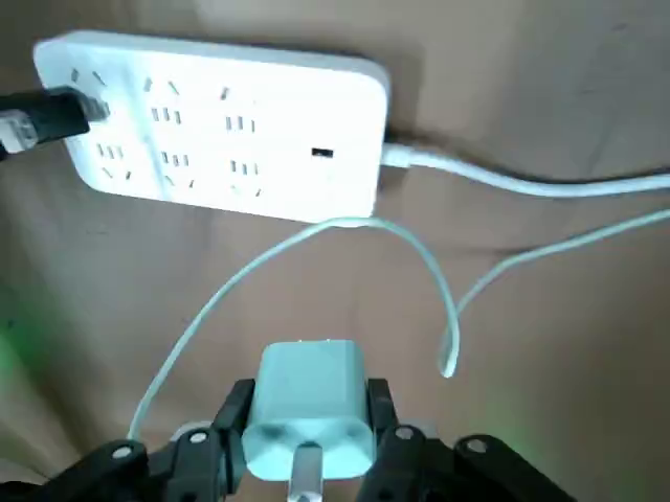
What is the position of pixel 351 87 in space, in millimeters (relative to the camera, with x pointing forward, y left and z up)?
(189, -7, 77)

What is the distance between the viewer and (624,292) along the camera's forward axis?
0.274 metres

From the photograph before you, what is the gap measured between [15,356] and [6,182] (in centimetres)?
26.2

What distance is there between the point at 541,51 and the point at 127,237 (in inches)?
11.77

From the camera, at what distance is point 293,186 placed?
22.7 centimetres

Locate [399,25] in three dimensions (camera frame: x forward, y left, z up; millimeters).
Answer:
(195, -31, 110)

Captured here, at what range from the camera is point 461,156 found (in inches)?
9.12

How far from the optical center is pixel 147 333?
388 millimetres

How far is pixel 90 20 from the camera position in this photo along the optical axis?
0.215m

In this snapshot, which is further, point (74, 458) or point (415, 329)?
point (74, 458)

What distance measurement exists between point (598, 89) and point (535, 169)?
0.159 ft

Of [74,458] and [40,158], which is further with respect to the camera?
[74,458]

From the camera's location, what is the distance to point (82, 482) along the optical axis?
91 millimetres

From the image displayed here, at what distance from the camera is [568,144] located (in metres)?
0.218

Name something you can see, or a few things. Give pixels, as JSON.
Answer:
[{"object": "cord", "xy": [503, 180]}, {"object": "thin cable", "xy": [225, 288]}]

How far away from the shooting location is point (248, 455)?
129 mm

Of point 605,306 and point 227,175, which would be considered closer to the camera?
point 227,175

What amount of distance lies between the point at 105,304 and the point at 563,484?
518 mm
